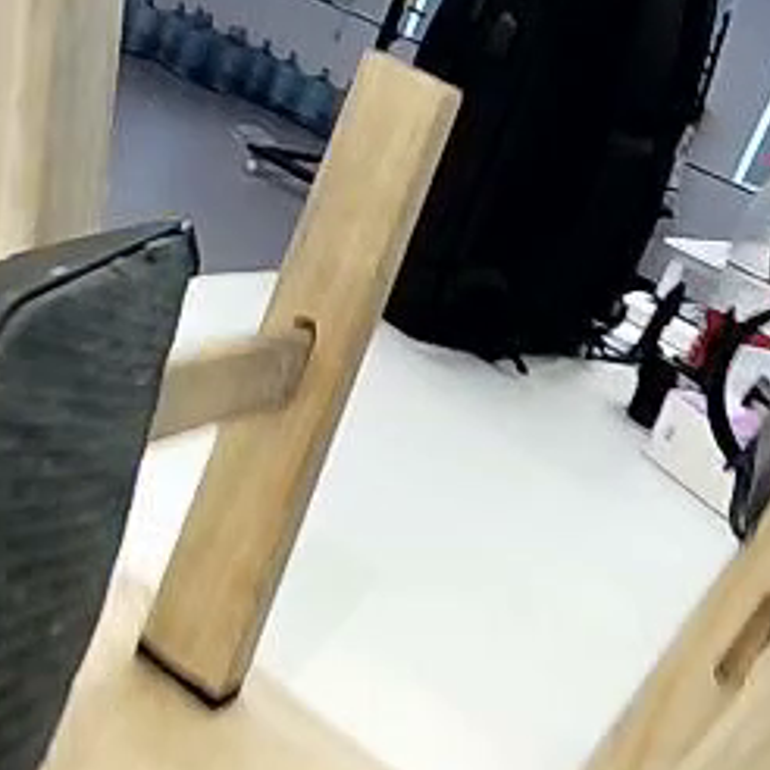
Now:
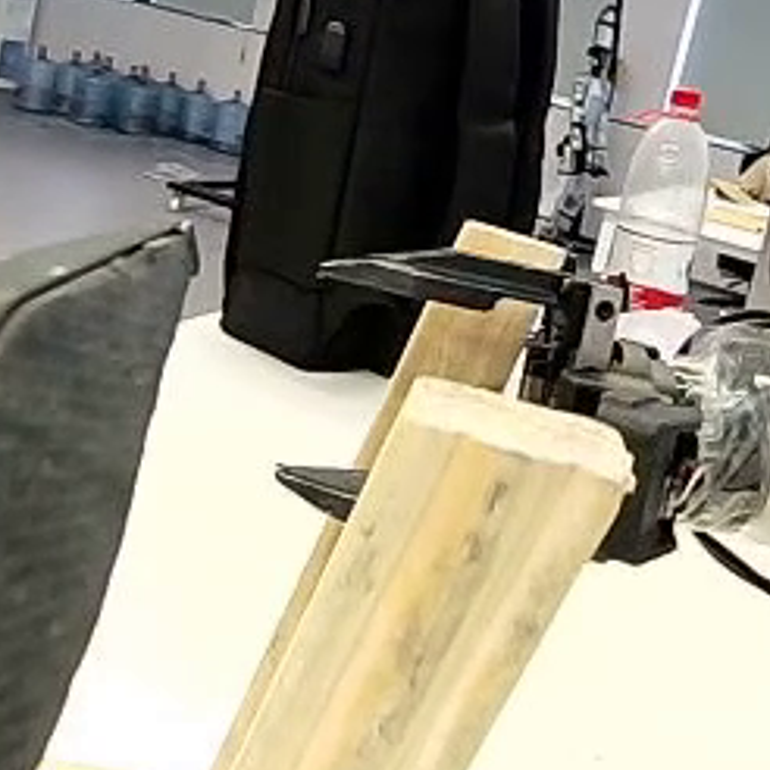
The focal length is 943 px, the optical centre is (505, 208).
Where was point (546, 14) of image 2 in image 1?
[701, 43]
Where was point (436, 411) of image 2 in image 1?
out of view
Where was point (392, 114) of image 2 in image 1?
[546, 112]
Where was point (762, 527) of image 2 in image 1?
out of view
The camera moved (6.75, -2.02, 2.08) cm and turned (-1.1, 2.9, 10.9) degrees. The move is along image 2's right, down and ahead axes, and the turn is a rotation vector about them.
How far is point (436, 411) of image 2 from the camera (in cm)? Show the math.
Match in image 1: out of view, so can't triangulate
Depth ≈ 14.8 cm
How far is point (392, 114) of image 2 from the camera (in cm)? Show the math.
Match in image 1: (546, 112)
Lens distortion: small
Corrected for the turn = (546, 112) rotated by (1.1, -2.9, -10.9) degrees = (478, 92)
Disparity in x = 478 − 392 = 86 px
Pixels from centre = 478 − 505 = -27 px
Depth = (focal length × move right − pixels from centre × move ahead) ÷ disparity = (943 × 6.75 − (-27) × 2.08) ÷ 86 = (6365.25 − (-56.16)) ÷ 86 = 6421.41 ÷ 86 = 74.7 cm
